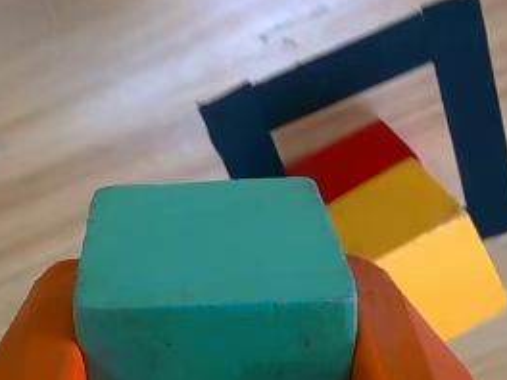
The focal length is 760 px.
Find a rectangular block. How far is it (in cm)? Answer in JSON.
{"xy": [216, 285], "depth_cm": 11.3}
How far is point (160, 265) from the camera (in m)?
0.12
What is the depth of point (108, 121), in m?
0.27
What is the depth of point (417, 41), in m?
0.26
